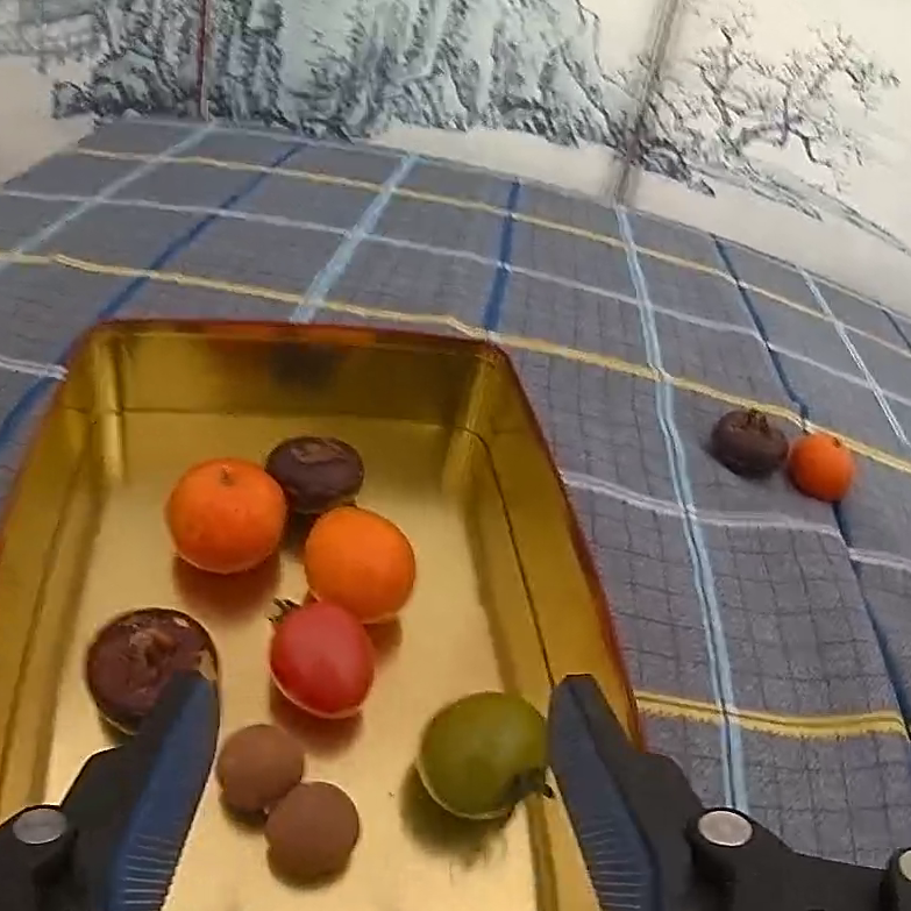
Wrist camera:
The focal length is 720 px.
- Not the length, the width: how wide is the tomato at column 320, row 643?
- 3.1 cm
- I'm wondering how far the green fruit at column 482, row 759 is from the tomato at column 320, row 643.
- Roughly 5.7 cm.
- Camera-to-green fruit at column 482, row 759 range?
- Around 18.1 cm.
